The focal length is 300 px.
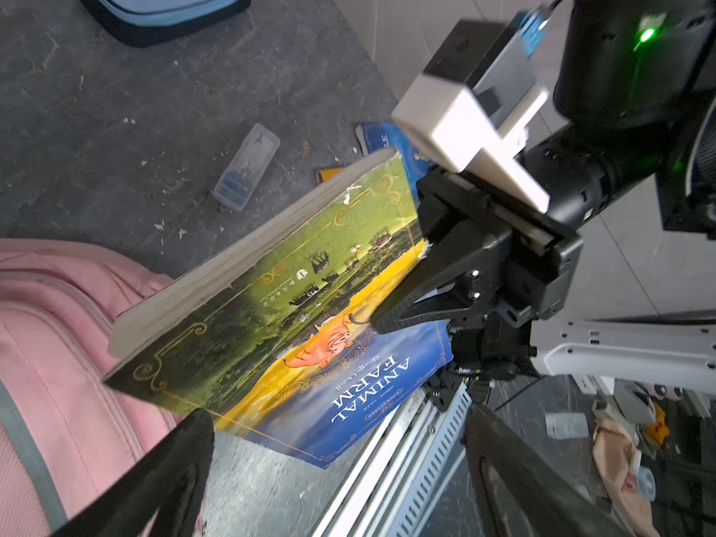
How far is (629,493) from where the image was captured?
675 mm

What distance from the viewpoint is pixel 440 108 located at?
11.1 cm

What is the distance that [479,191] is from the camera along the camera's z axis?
17.8cm

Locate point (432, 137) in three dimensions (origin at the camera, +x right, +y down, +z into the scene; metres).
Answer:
(0.028, -0.047, 0.114)

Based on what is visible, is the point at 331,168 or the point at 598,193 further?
the point at 331,168

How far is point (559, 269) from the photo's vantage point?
15.3cm

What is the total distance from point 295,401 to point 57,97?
40.6cm

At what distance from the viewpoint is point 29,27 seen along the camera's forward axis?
30.3 cm

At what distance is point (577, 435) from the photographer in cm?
67.8

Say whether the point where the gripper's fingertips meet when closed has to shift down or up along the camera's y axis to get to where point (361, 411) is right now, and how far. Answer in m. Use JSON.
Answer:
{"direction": "down", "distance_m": 0.057}

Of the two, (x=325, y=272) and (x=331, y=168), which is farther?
(x=331, y=168)

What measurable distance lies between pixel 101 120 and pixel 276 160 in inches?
8.26

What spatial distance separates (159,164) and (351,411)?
345 mm

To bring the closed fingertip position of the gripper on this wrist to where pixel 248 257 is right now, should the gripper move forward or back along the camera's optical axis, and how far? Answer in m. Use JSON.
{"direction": "forward", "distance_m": 0.026}

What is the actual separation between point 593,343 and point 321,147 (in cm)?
44.6

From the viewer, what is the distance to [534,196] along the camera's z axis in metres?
0.154

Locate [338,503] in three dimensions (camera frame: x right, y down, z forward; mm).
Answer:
(-26, 272, 385)

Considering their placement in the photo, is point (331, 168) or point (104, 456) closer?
point (104, 456)

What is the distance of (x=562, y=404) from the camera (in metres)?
0.681

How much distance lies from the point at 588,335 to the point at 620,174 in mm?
259

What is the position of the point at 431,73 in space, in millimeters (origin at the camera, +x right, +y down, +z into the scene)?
(29, -72, 118)

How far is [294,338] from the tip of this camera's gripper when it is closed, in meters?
0.070

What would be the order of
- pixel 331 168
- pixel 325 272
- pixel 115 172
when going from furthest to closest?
pixel 331 168, pixel 115 172, pixel 325 272

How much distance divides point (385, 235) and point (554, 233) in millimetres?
82

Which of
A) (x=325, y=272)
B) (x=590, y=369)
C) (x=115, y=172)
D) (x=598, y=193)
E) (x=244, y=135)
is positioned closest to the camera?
(x=325, y=272)

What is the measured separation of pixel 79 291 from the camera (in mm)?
248

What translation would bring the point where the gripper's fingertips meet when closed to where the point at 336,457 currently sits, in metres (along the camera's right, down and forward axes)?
(-0.013, 0.101, 0.163)
